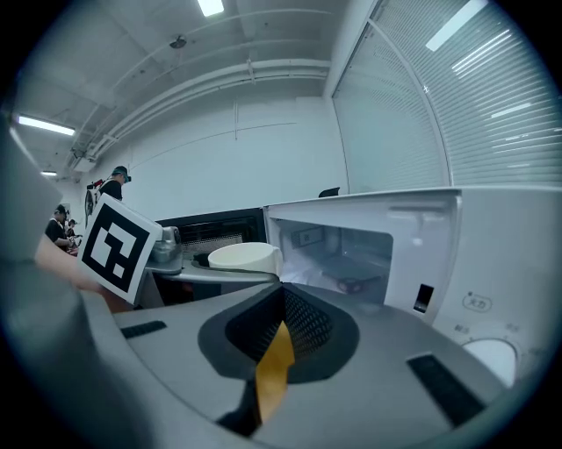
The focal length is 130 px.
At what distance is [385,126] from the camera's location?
732 mm

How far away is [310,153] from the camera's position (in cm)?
169.2

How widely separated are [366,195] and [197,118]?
2.774 m

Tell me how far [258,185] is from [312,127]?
1.149 meters

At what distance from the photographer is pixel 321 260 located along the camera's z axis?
1.463 feet

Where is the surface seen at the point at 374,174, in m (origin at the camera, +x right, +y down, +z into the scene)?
(0.844, -0.441, 1.049)

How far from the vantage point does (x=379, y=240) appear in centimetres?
34.5

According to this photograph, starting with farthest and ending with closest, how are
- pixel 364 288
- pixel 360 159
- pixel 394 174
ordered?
1. pixel 360 159
2. pixel 394 174
3. pixel 364 288

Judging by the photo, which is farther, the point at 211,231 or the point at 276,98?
the point at 276,98

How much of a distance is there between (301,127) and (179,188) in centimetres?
209.5

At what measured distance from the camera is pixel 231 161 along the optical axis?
5.726 ft

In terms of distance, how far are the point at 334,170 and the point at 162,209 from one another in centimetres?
279.1

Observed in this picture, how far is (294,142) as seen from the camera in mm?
1695

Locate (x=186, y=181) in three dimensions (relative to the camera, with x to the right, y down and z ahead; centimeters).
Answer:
(-151.1, -62.3, 176.9)

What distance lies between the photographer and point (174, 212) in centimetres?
180.8

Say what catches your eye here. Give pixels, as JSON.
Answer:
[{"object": "cup", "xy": [244, 257]}]

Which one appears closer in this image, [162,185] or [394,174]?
[394,174]

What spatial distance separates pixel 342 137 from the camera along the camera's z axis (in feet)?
4.785
